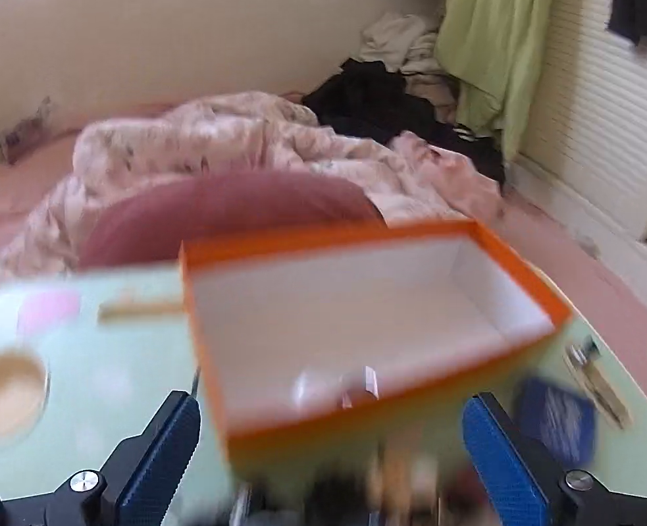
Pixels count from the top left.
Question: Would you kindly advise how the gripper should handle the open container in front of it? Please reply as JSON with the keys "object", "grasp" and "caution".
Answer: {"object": "open box with an orange rim", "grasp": "pinch one side wall at the rim with a jaw on each side of it", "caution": "use gentle force so the wall does not bend, and keep the box level and clear of the small items in front of it"}

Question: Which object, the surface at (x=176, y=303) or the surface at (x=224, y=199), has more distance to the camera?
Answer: the surface at (x=224, y=199)

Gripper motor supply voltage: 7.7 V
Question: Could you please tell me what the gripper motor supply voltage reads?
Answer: The gripper motor supply voltage reads 7.7 V.

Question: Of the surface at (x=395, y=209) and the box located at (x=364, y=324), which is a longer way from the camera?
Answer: the surface at (x=395, y=209)

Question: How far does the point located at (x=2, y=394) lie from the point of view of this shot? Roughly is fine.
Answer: 0.20 m

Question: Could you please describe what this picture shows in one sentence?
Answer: A gripper with two blue-padded jaws is over a pale green surface holding an open, orange-rimmed box and various small items, with rumpled pink bedding and piled clothes in the background.

